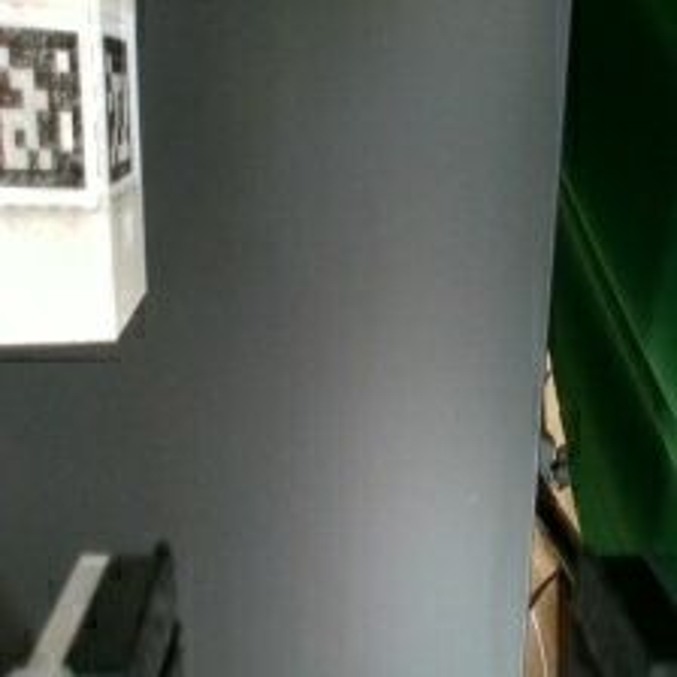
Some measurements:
Q1. I want the one farther from the camera, the surface at 128,282 or the surface at 207,602.
A1. The surface at 207,602.

Q2. I want the one farther from the camera, the surface at 421,161 or the surface at 68,137.
A2. The surface at 421,161.

Q3. I want the one farther from the camera, the surface at 391,518 or the surface at 16,119.
A3. The surface at 391,518.

Q4. What is the Euclidean distance between the surface at 68,137 and the surface at 16,119?
A4. 11 mm.

Q5. depth of the surface at 373,240
A5. 158 mm.

Q6. Length of the straight line joining the surface at 421,161 and the surface at 391,518?
A6. 73 mm.

Q7. how far apart the surface at 128,282 and the surface at 373,240
A7. 74 mm.

